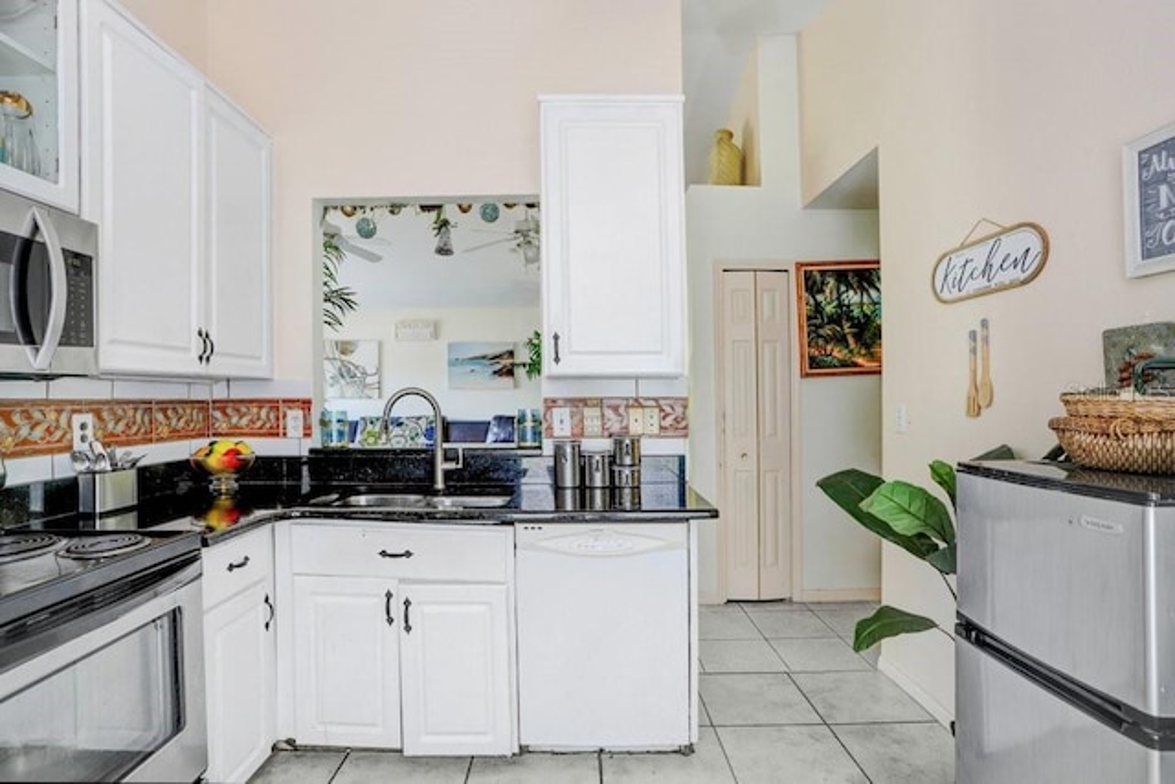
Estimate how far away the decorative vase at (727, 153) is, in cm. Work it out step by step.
Endpoints: (727, 128), (725, 185)
True size ≈ 36.9 cm
Size in pixels = √((727 − 725)² + (185 − 128)²) = 57 px
Focal length ≈ 640 px
Depth = focal length × true size ÷ size in pixels = 640 × 36.9 ÷ 57 = 414.3 cm
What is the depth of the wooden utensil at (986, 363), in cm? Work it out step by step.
Endpoints: (986, 318), (986, 409)
True size ≈ 30.7 cm
Size in pixels = 409 − 318 = 91 px
Depth = focal length × true size ÷ size in pixels = 640 × 30.7 ÷ 91 = 215.9 cm
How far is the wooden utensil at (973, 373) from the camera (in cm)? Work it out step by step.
Endpoints: (973, 329), (973, 418)
True size ≈ 31.1 cm
Size in pixels = 418 − 329 = 89 px
Depth = focal length × true size ÷ size in pixels = 640 × 31.1 ÷ 89 = 223.6 cm
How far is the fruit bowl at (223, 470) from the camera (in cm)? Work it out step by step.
Endpoints: (191, 457), (255, 457)
True size ≈ 24.4 cm
Size in pixels = 255 − 191 = 64 px
Depth = focal length × true size ÷ size in pixels = 640 × 24.4 ÷ 64 = 244.0 cm
